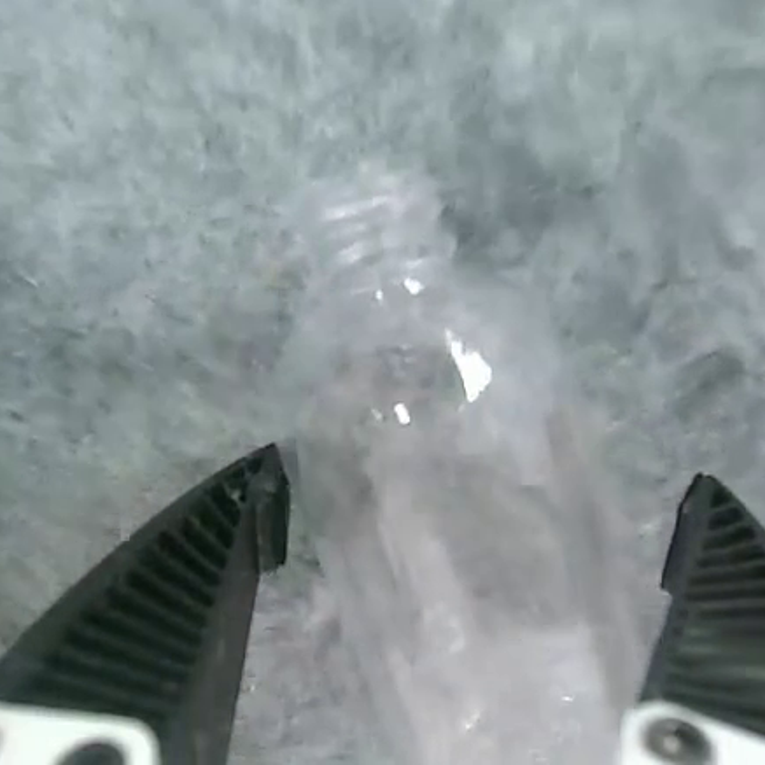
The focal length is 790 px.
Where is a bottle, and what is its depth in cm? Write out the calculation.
Pixel: (456, 533)
Edge pixels: (309, 525), (550, 446)
Size in the image = √((550 − 309)² + (525 − 446)²) = 254 px
Actual size ≈ 4.7 cm
Depth = focal length × actual size / size in the image = 790 × 4.7 / 254 = 14.6 cm
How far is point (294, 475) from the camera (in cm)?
14.3
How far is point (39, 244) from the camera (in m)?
0.129
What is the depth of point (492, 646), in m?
0.157
